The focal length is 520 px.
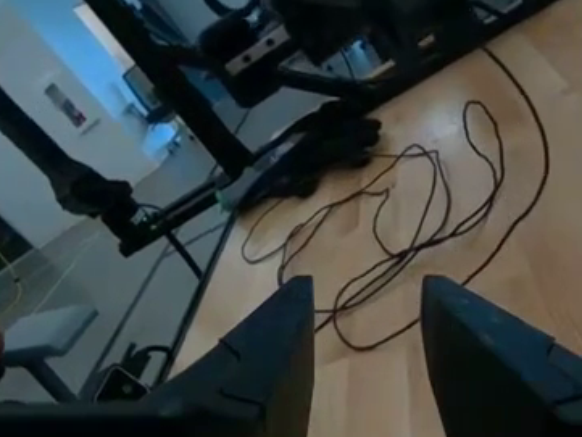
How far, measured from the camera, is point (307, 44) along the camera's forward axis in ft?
1.17

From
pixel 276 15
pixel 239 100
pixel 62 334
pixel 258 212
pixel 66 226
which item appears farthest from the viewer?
pixel 66 226

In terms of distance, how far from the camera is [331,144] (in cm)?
63.5

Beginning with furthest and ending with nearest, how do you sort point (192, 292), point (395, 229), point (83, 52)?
1. point (83, 52)
2. point (192, 292)
3. point (395, 229)

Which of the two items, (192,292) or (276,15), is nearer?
(276,15)

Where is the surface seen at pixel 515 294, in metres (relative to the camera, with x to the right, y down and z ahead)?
(0.131, 0.044, 0.300)

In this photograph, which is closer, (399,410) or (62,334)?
(399,410)

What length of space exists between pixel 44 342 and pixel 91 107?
381.4 centimetres

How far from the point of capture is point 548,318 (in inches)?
10.74

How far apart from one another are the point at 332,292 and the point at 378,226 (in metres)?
0.08

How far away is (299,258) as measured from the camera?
1.663ft

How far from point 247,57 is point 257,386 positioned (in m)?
0.34

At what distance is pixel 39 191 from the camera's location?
15.237ft

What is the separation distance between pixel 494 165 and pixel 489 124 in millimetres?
73

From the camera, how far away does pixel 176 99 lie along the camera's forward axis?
0.74 m

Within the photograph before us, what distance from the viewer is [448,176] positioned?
450 millimetres

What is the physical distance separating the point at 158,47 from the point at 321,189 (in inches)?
12.42

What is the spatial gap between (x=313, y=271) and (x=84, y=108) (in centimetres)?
425.8

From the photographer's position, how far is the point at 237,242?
63.9 cm

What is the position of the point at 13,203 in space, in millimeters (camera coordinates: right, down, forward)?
(-2387, -128, 4641)

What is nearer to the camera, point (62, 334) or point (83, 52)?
point (62, 334)

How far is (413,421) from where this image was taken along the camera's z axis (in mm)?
279

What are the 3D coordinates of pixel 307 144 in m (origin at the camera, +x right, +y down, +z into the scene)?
(0.022, -0.095, 0.668)
